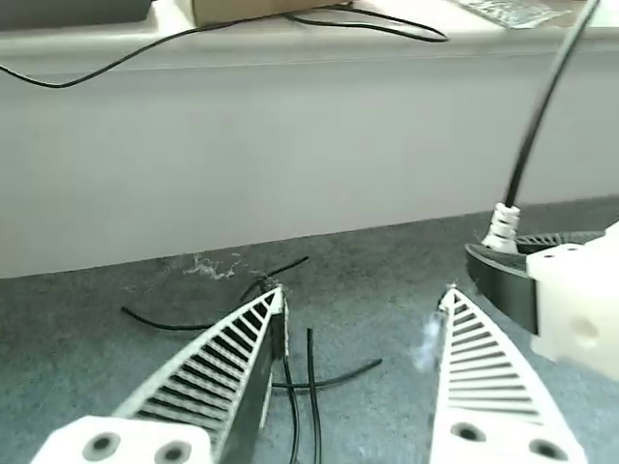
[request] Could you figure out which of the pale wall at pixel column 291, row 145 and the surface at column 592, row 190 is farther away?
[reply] surface at column 592, row 190
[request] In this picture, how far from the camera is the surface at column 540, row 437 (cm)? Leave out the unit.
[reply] 7.4
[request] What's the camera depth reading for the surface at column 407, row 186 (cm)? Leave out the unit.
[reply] 53.4
